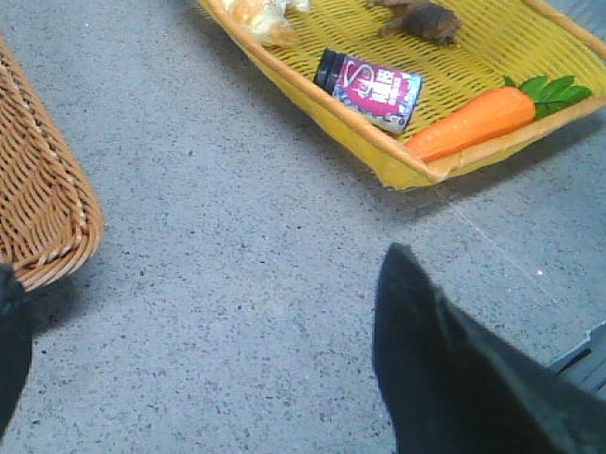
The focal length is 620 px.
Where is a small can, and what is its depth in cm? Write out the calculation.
Pixel: (382, 92)
Opposite edges: (314, 76), (415, 106)
Apparent size = √((415 − 314)² + (106 − 76)²) = 105 px
Actual size ≈ 7.7 cm
Depth = focal length × actual size ÷ apparent size = 620 × 7.7 ÷ 105 = 45.5 cm
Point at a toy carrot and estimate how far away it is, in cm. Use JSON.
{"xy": [505, 109], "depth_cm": 47.9}
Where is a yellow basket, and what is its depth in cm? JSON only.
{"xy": [514, 36], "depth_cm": 58.5}
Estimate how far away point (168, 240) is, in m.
0.39
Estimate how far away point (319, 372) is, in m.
0.34
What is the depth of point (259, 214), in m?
0.42
